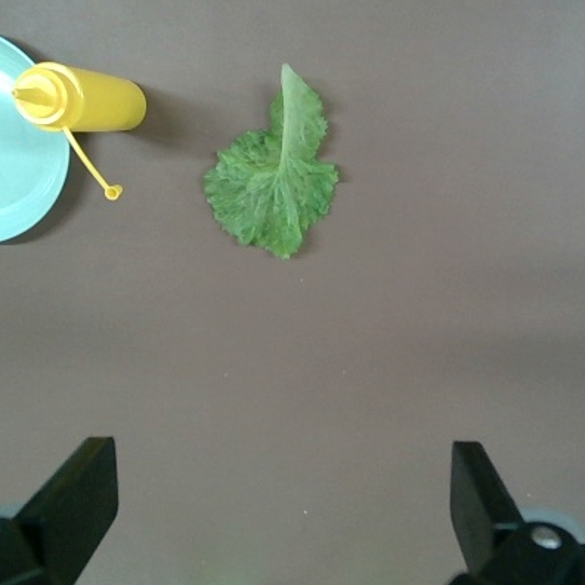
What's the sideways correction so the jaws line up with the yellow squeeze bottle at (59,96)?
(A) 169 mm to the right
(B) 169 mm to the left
B
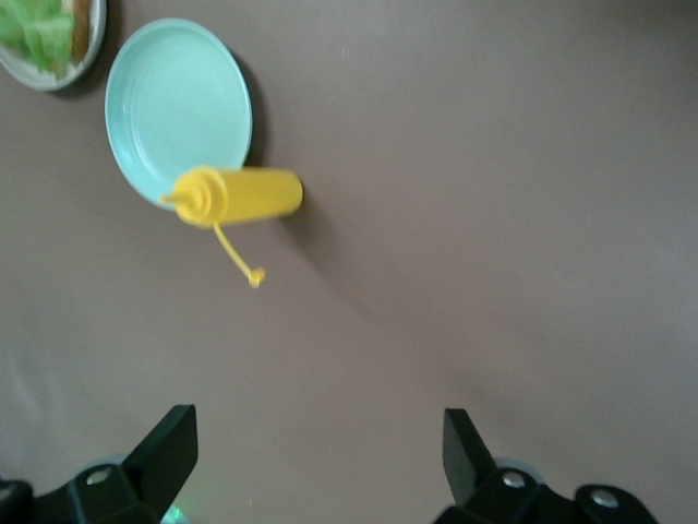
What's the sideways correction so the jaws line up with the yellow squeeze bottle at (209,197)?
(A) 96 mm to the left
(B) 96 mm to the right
A
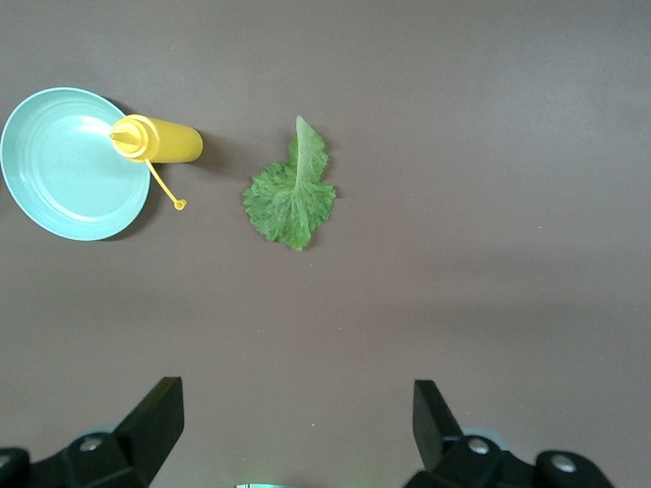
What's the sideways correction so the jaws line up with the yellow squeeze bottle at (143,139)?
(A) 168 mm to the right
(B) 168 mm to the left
B
